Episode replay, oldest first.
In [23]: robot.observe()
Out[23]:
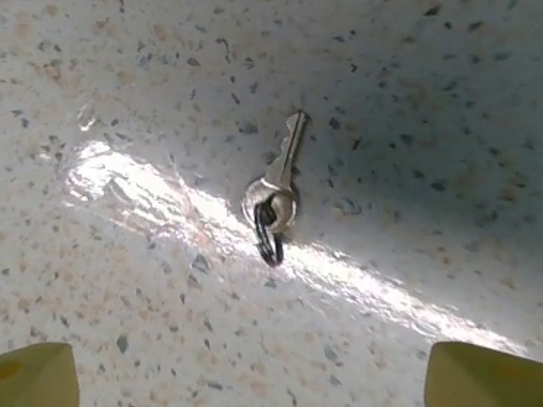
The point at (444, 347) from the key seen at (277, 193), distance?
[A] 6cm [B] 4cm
A
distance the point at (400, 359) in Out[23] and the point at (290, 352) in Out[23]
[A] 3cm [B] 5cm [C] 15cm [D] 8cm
A
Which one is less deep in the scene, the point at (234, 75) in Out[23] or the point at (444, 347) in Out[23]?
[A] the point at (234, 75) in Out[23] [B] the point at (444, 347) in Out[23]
B
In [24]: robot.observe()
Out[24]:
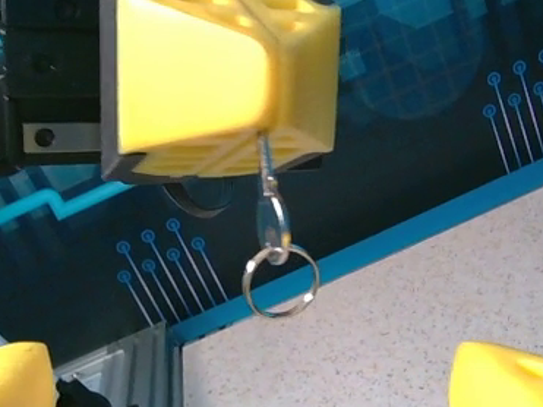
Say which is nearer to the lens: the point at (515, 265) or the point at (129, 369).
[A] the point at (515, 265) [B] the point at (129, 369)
A
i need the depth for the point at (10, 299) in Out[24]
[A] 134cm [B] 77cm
B
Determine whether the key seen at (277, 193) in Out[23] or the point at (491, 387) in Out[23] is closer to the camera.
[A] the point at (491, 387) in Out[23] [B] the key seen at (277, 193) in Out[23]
A
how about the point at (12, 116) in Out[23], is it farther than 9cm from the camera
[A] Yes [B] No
A
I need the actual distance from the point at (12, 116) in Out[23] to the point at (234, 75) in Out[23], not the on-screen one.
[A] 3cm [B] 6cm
B
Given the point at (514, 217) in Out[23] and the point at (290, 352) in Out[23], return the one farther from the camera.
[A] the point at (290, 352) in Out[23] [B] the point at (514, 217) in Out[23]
A
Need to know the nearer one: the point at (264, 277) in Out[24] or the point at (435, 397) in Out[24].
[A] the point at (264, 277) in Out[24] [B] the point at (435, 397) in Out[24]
B
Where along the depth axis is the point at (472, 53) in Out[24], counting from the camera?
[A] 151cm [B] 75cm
B
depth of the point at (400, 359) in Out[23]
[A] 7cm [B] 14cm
B
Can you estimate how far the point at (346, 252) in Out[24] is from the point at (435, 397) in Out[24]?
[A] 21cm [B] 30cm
B
